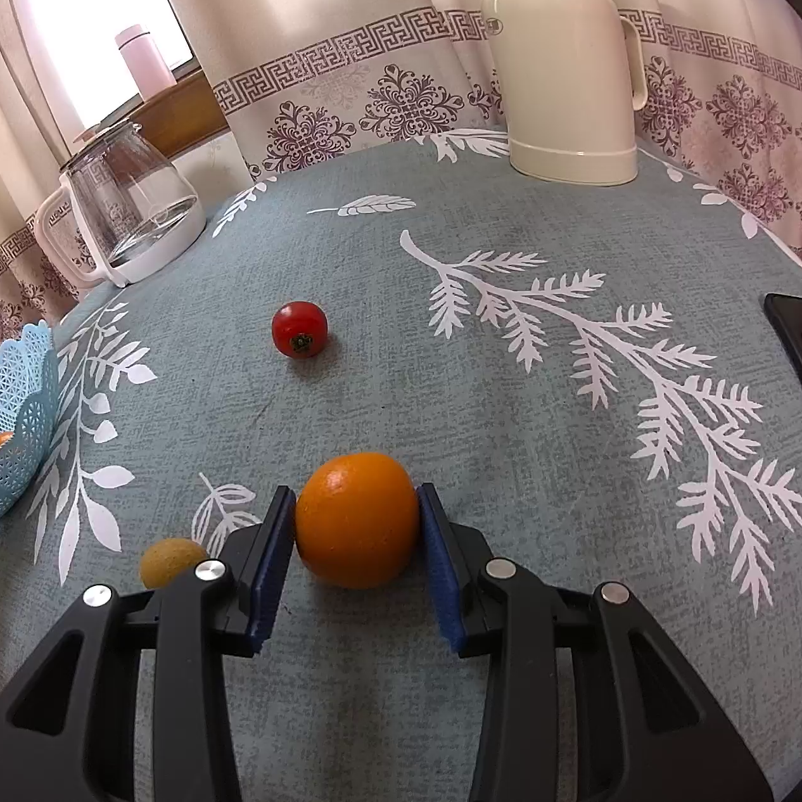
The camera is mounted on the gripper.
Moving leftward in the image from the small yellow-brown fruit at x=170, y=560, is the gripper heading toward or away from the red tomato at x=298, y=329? away from
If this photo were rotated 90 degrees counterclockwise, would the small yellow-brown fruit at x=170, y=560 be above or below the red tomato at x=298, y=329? below
